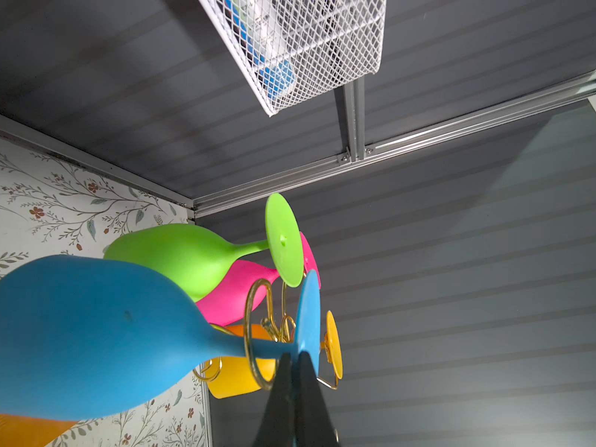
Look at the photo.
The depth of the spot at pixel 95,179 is 42.1 cm.
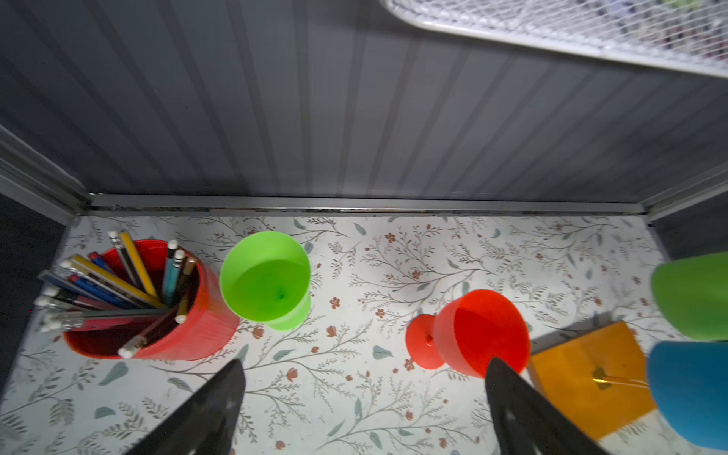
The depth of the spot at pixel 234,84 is 28.5 cm.
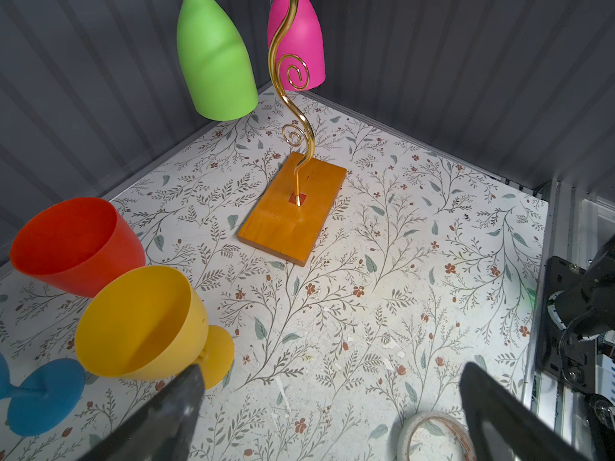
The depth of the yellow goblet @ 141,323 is 27.2 cm.
